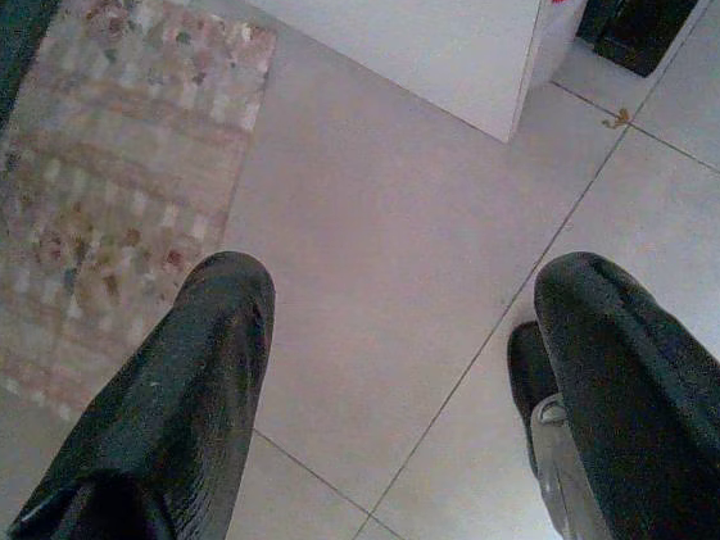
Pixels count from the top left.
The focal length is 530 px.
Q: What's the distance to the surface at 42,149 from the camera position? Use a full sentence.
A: The depth of the surface at 42,149 is 75.3 cm.
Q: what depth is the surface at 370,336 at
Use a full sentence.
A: The distance from the camera to the surface at 370,336 is 64.7 cm.
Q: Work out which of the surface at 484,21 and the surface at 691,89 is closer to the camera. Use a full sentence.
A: Out of the surface at 484,21 and the surface at 691,89, closest to the camera is the surface at 484,21.
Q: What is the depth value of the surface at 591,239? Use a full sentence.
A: Looking through the camera, the surface at 591,239 is about 58.4 cm away.
